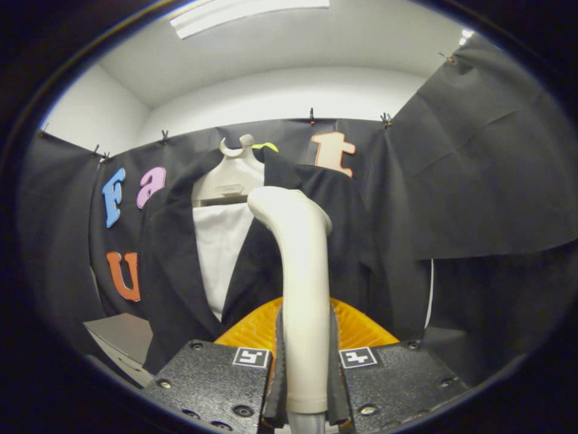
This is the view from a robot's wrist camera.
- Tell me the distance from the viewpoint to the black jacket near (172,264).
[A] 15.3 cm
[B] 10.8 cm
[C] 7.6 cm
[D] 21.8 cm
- D
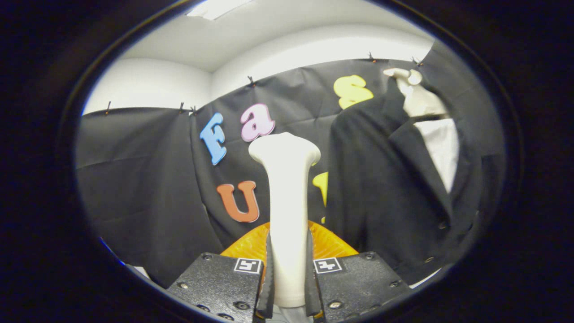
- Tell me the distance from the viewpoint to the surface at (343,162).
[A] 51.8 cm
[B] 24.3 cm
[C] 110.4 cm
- B
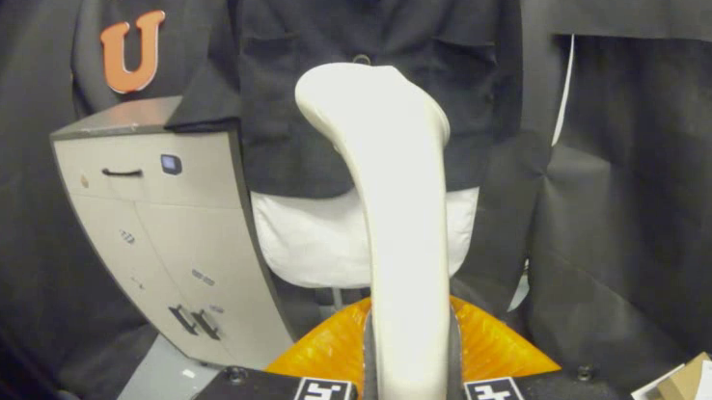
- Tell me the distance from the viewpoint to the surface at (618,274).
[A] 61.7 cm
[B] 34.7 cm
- A
